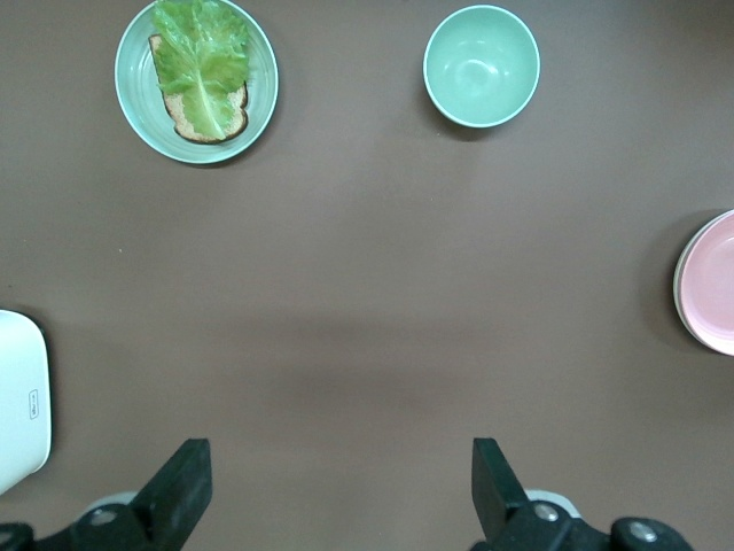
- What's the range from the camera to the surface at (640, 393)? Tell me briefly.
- Estimated at 0.616 meters.
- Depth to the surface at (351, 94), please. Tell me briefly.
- Close to 0.564 meters.
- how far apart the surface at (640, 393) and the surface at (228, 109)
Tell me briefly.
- Close to 0.665 meters.
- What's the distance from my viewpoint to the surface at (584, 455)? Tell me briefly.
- The surface at (584, 455) sits about 0.628 meters away.
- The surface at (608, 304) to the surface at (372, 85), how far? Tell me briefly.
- Straight line: 0.427 meters.
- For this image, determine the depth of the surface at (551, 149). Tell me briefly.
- It's roughly 0.573 meters from the lens.
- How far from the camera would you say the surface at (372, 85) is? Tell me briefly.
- 0.563 meters.
